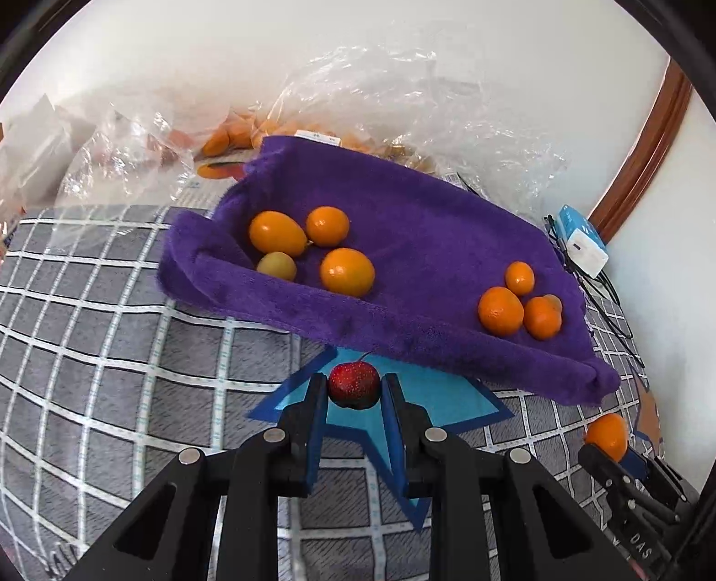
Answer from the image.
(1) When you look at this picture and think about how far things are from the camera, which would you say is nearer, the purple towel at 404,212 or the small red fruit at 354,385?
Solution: the small red fruit
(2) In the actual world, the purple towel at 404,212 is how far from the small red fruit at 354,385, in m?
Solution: 0.216 metres
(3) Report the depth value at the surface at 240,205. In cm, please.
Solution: 17.8 centimetres
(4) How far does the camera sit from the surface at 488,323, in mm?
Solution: 200 millimetres
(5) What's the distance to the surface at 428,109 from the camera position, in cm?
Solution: 32.1 centimetres
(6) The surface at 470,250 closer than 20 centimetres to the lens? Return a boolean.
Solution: false
